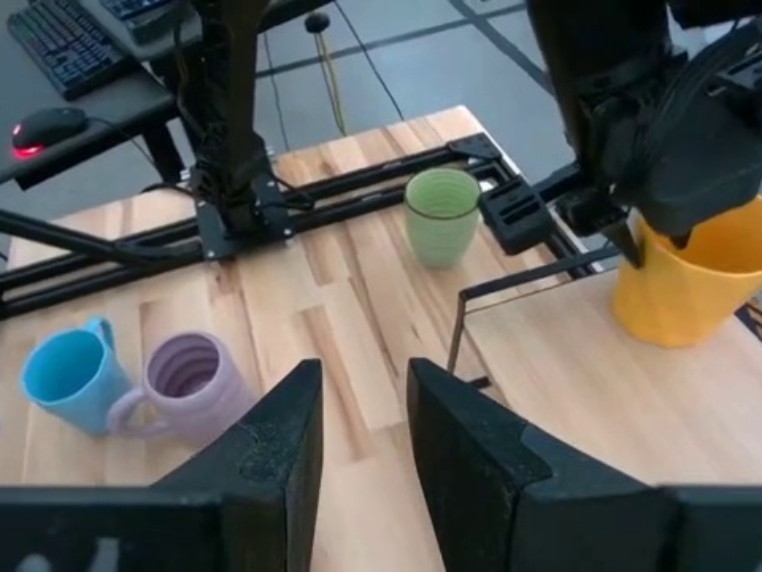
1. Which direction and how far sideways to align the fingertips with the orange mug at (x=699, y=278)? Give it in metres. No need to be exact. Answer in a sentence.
Seen from the wrist camera, the orange mug at (x=699, y=278) is offset from the fingertips by 0.23 meters right.
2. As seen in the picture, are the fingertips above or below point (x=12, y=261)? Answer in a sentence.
In the picture, the fingertips are below point (x=12, y=261).
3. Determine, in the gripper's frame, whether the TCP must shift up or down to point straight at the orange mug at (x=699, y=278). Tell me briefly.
You'd move down.
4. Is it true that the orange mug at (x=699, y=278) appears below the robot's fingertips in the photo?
No.
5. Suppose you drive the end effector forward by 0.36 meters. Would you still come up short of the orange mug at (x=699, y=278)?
no
